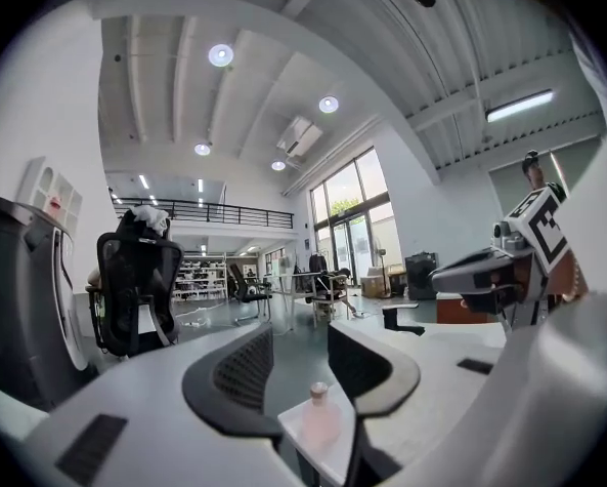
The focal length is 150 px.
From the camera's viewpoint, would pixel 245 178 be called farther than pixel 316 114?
Yes

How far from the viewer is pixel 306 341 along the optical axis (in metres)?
1.535

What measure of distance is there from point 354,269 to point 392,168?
10.972 feet

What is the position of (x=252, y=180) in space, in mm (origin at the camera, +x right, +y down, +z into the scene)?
(-2376, -2933, 6729)

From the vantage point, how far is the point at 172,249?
0.785m

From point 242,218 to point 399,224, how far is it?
5.740 metres

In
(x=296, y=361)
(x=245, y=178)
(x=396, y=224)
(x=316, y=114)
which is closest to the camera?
(x=296, y=361)

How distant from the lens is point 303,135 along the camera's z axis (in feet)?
15.394

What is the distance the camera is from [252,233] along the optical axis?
20.564 feet

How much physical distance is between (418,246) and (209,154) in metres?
7.954

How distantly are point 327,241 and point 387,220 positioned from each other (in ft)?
8.395

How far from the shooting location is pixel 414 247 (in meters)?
3.305

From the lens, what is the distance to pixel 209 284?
530.5 cm

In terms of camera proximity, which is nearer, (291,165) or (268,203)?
(291,165)

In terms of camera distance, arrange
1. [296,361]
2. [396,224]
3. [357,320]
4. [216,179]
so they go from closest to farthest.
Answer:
[296,361], [357,320], [396,224], [216,179]

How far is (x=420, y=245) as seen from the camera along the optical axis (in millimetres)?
3187

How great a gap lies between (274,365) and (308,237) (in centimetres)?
578.9

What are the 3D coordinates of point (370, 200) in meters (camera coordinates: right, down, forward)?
(2.129, -1.386, 4.647)

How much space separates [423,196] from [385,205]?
49.63 inches

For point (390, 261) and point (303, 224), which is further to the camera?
point (303, 224)

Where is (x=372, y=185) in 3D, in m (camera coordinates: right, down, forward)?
(2.234, -1.911, 4.643)

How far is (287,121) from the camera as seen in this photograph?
475.8 centimetres

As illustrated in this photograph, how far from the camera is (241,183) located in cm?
639.4
